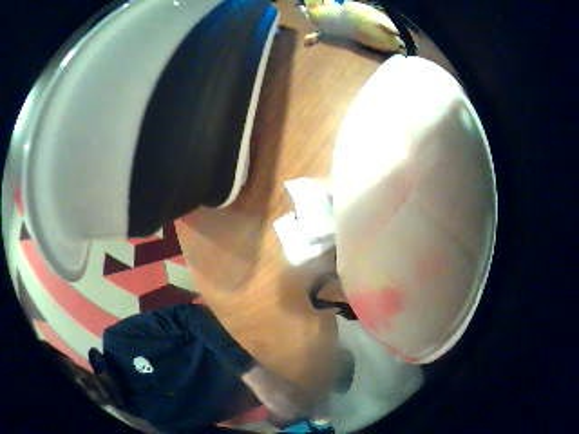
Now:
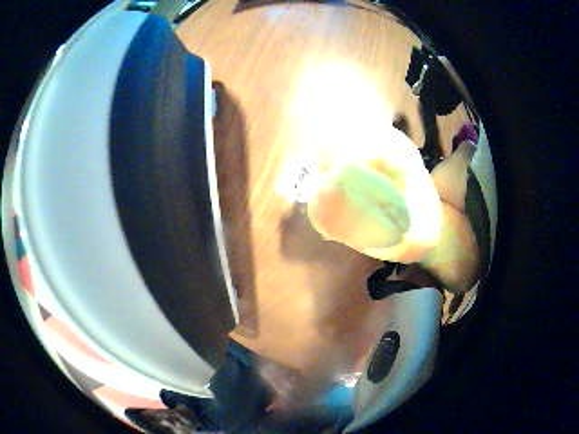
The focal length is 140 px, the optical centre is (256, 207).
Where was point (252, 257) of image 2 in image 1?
[287, 104]
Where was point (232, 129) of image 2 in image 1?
[291, 38]
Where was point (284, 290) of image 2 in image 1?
[323, 137]
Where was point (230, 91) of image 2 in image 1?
[293, 27]
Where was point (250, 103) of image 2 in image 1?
[305, 29]
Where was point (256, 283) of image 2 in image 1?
[283, 138]
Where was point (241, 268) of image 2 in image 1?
[269, 124]
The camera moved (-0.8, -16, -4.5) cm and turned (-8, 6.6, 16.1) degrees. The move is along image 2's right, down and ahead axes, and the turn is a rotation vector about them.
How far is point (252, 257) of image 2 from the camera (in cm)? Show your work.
Match in image 1: (287, 104)
Lens distortion: too large to triangulate
Depth: about 13.9 cm
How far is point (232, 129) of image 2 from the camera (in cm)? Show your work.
Match in image 1: (291, 38)
Lens distortion: too large to triangulate
Depth: about 11.3 cm
